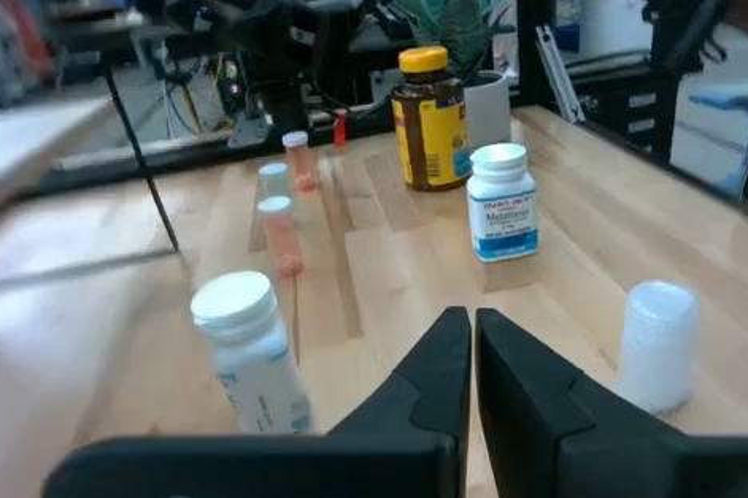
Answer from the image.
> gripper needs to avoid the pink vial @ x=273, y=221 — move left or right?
right
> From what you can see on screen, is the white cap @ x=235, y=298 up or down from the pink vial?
down
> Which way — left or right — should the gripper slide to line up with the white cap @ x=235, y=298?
left
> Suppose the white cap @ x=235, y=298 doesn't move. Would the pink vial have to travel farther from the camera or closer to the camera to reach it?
closer
